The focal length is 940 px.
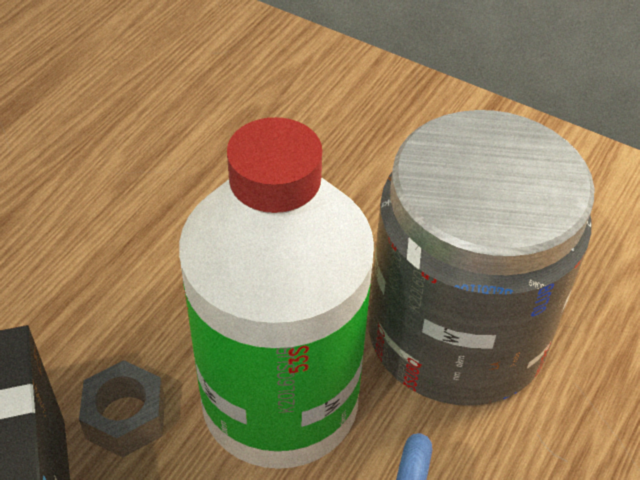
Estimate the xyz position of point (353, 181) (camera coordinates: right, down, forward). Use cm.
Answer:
(1.8, -3.1, 49.4)

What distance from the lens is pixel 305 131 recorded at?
0.301 m

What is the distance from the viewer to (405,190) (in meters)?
0.346

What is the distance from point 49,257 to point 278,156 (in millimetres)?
205

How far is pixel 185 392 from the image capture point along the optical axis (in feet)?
1.344

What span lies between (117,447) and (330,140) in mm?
210

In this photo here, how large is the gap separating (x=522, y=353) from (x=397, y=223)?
0.077m

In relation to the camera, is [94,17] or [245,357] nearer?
[245,357]

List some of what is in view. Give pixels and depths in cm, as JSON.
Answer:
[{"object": "bottle", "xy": [277, 299], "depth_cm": 30.6}]

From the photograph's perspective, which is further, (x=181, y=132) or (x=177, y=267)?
(x=181, y=132)

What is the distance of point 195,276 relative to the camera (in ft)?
1.036

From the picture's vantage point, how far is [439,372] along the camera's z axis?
386 millimetres

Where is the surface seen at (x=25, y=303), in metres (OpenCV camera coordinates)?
(-0.138, 0.030, 0.439)

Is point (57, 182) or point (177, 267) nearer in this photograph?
point (177, 267)

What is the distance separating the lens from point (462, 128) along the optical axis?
1.207 ft

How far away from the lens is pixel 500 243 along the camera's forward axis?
0.330 metres

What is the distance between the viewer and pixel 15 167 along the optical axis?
0.495 m

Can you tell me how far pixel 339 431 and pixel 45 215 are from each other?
0.635ft
